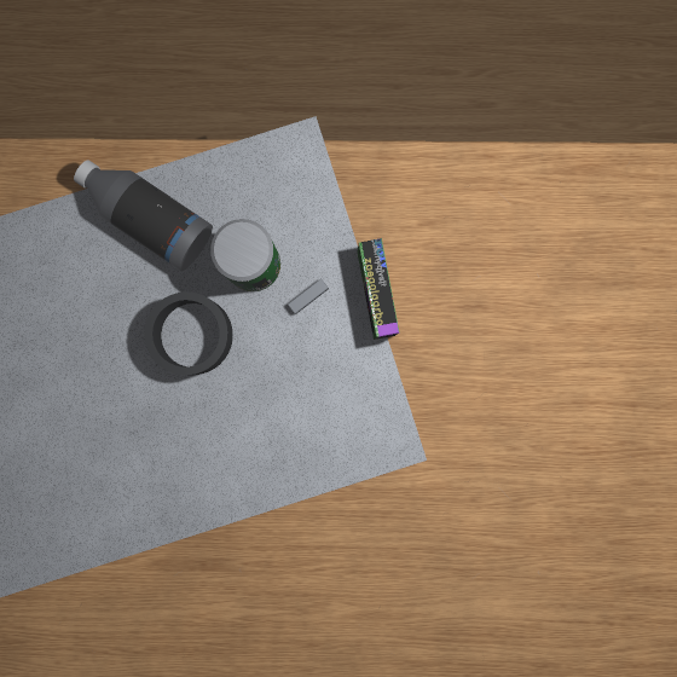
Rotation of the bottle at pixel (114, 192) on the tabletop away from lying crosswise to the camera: 34°
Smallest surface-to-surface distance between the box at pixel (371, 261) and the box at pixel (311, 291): 4.1 centimeters
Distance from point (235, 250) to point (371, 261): 15.2 centimeters
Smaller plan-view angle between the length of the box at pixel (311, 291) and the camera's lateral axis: 38°
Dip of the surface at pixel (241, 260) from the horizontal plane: 0°
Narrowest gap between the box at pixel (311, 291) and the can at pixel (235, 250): 3.1 centimeters
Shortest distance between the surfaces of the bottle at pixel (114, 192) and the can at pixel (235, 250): 2.7 centimeters
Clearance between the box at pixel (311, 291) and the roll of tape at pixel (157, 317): 7.1 centimeters
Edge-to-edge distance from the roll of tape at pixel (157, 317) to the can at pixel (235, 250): 3.0 centimeters
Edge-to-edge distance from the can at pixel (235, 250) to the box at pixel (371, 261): 9.2 centimeters
